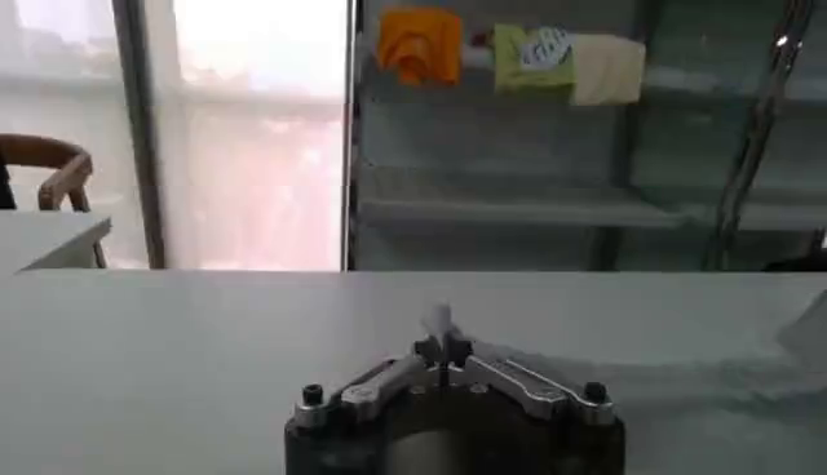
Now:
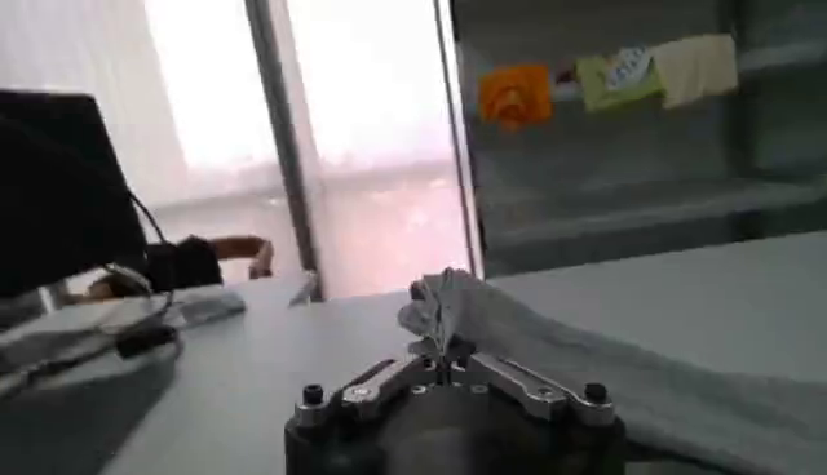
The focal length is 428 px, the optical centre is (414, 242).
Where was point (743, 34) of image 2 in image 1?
[649, 47]
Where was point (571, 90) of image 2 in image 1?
[484, 58]
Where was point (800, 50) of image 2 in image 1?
[695, 80]
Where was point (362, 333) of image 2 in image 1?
[111, 345]
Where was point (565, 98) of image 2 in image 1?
[475, 65]
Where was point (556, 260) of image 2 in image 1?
[432, 238]
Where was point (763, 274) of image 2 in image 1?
[643, 325]
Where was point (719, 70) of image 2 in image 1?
[626, 78]
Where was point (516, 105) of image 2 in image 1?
[421, 57]
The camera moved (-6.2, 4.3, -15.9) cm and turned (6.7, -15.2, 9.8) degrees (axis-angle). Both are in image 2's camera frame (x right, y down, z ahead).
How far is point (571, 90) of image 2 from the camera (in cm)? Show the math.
In image 1: (484, 58)
Lens distortion: small
Corrected for the turn = (484, 58) rotated by (-6.7, 15.2, -9.8) degrees = (572, 85)
Disparity in y = 85 - 90 = -5 px, too small to triangulate
Estimated depth ≈ 109.8 cm
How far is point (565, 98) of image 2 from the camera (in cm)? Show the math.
In image 1: (475, 65)
Lens distortion: small
Corrected for the turn = (475, 65) rotated by (-6.7, 15.2, -9.8) degrees = (564, 94)
Disparity in y = 94 - 98 = -4 px, too small to triangulate
Estimated depth ≈ 110.1 cm
